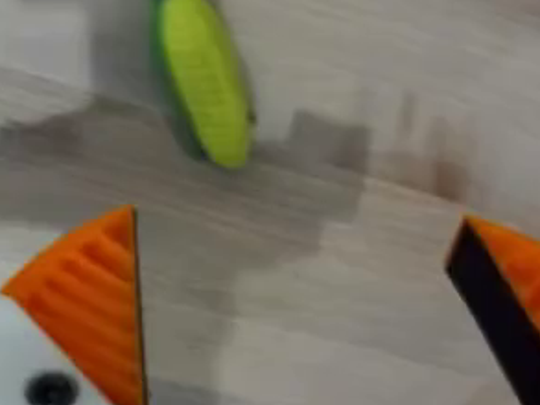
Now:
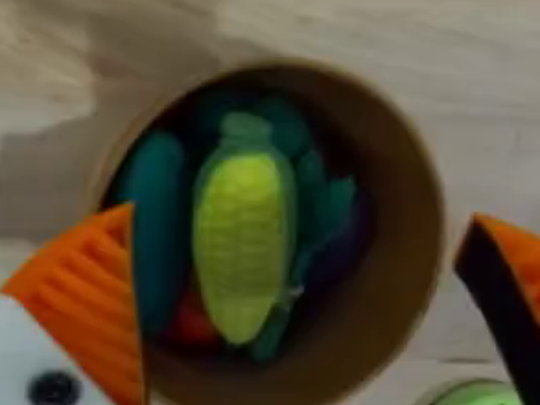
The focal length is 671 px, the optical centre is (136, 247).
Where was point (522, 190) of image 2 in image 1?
out of view
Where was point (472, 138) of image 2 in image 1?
out of view
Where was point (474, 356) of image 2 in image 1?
out of view
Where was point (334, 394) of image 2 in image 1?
out of view
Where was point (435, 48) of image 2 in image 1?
out of view
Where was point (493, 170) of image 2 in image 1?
out of view
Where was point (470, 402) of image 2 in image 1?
out of view
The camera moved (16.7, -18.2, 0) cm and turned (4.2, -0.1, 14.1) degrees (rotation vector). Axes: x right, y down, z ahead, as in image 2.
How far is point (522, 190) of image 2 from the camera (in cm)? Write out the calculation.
In image 1: out of view, so can't triangulate
Depth ≈ 37.3 cm
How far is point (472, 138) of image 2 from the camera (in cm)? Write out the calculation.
In image 1: out of view, so can't triangulate
Depth ≈ 36.5 cm
